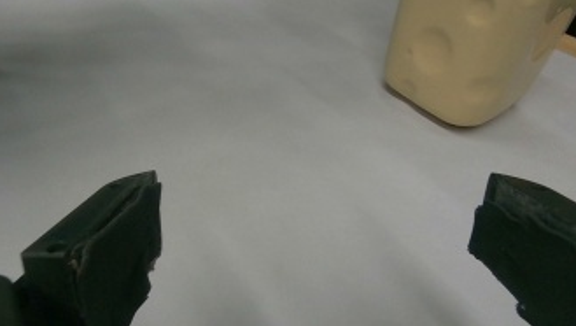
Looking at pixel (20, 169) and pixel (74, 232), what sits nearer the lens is pixel (74, 232).
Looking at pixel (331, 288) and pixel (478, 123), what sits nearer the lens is pixel (331, 288).
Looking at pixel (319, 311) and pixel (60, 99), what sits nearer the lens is pixel (319, 311).
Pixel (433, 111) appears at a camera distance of 25.4 cm.
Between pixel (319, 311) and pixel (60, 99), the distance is 21.9 cm.
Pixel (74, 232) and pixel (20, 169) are 18.1 cm apart.
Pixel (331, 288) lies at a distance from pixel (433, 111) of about 14.5 cm.
